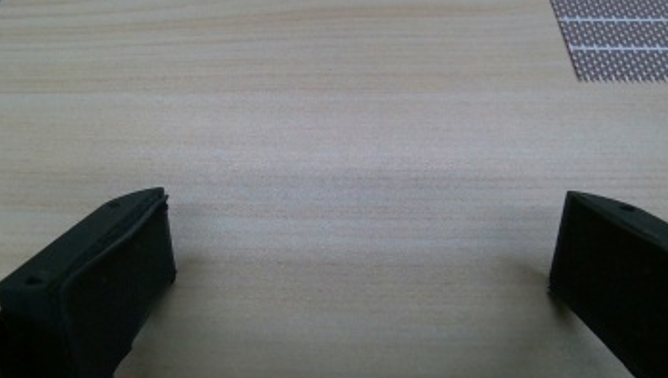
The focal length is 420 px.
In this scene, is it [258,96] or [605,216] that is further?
[258,96]

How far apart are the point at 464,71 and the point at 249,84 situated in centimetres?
6.6

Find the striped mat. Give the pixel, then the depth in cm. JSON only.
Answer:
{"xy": [646, 16], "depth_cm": 13.9}

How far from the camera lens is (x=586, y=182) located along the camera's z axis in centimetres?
11.1

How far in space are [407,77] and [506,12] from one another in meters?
0.046

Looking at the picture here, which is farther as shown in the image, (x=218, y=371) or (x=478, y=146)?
(x=478, y=146)

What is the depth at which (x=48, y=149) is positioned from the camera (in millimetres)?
115

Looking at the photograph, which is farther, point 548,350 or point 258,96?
point 258,96

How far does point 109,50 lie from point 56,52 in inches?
0.69

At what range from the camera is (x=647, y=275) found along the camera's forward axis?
6.7cm

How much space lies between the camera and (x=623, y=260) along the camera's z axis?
0.071 meters

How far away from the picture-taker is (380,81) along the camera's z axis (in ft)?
0.413

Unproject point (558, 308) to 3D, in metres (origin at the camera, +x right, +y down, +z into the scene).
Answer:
(0.052, 0.028, 0.097)

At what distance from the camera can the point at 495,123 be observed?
0.119m

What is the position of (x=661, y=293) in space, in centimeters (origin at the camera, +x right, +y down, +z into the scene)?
(5.1, 1.6, 6.5)

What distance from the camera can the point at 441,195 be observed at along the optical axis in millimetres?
109

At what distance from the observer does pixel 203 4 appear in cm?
14.0

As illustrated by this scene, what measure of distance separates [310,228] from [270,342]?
0.029m
